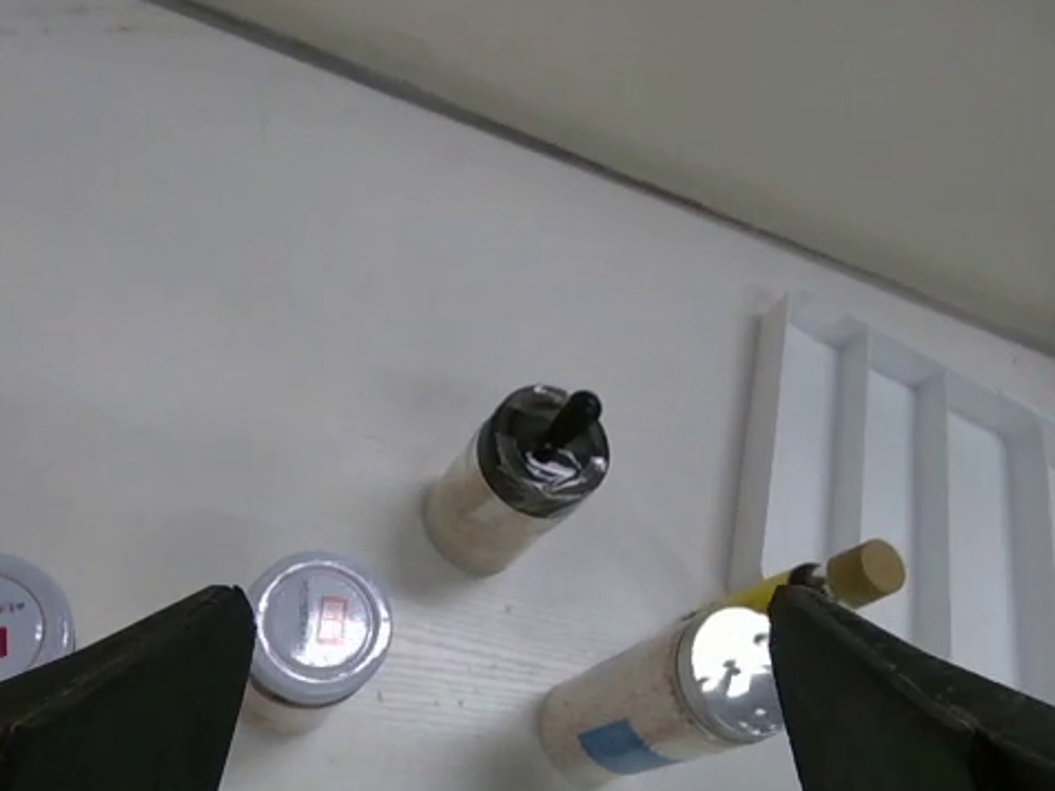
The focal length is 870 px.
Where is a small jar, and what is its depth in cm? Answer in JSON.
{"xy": [692, 694], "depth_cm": 35.1}
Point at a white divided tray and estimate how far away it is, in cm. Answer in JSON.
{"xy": [874, 442], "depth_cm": 67.8}
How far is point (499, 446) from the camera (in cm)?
40.3
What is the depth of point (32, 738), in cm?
8.7
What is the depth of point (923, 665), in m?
0.102
